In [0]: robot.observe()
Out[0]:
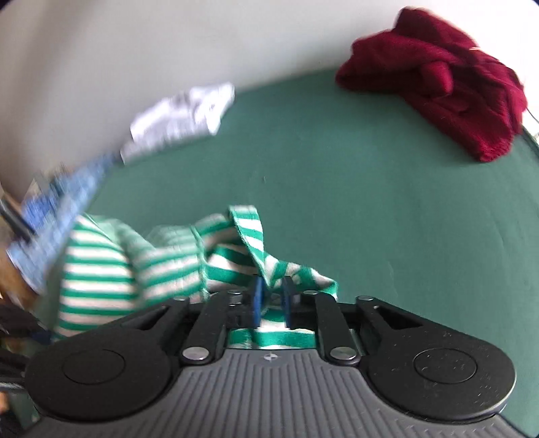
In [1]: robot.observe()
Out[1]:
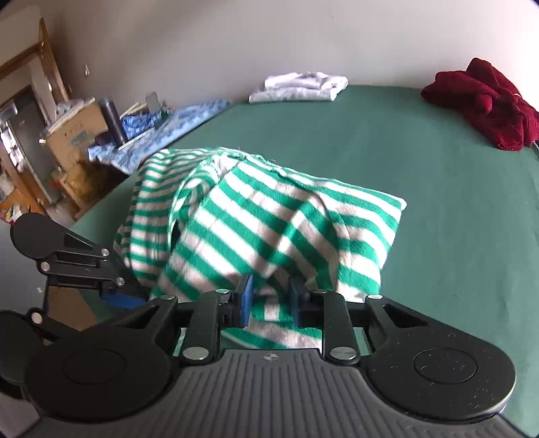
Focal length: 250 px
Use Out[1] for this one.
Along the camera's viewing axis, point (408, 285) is 18.4 centimetres out.
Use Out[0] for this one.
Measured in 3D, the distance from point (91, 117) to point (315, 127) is 63.7 centimetres.
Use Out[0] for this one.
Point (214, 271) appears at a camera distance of 14.2 centimetres.
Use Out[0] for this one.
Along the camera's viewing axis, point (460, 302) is 13.3 centimetres out.
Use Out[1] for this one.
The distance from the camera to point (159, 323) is 6.7 centimetres.
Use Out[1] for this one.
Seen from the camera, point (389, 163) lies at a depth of 31.6 centimetres.
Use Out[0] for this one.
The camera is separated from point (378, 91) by 33.1 centimetres.
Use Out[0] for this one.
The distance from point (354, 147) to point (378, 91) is 15.4 centimetres.
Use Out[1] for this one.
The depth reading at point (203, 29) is 65.2 centimetres.
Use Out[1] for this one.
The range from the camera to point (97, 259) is 15.5 centimetres.
